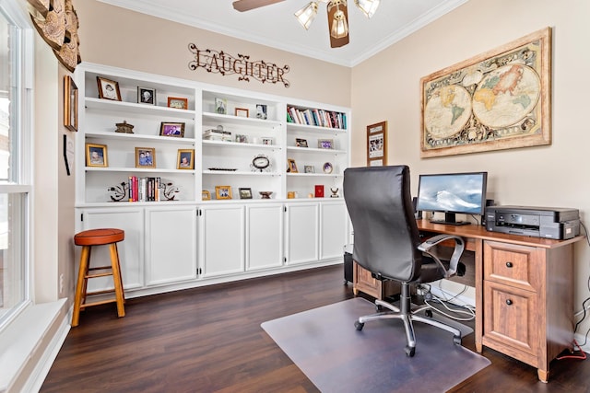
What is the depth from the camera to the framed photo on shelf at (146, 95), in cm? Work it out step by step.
Opposite edges: (136, 95), (155, 95)
Real size across the line of sight: about 18.8 cm
Size in the image = 155 - 136 = 19 px
Focal length: about 280 px
Distance = focal length * real size / size in the image = 280 * 18.8 / 19 = 277.1 cm
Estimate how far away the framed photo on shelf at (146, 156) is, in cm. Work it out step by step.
Opposite edges: (145, 147), (145, 168)
Real size across the line of sight: about 20.9 cm
Size in the image = 168 - 147 = 21 px
Distance = focal length * real size / size in the image = 280 * 20.9 / 21 = 278.7 cm
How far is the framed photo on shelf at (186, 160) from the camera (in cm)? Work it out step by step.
Opposite edges: (185, 149), (185, 169)
Real size across the line of sight: about 21.9 cm
Size in the image = 169 - 149 = 20 px
Distance = focal length * real size / size in the image = 280 * 21.9 / 20 = 306.6 cm
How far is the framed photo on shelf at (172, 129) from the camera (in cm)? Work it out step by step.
Opposite edges: (159, 128), (184, 130)
Real size across the line of sight: about 26.0 cm
Size in the image = sqrt((184 - 159)^2 + (130 - 128)^2) = 25 px
Distance = focal length * real size / size in the image = 280 * 26.0 / 25 = 291.2 cm
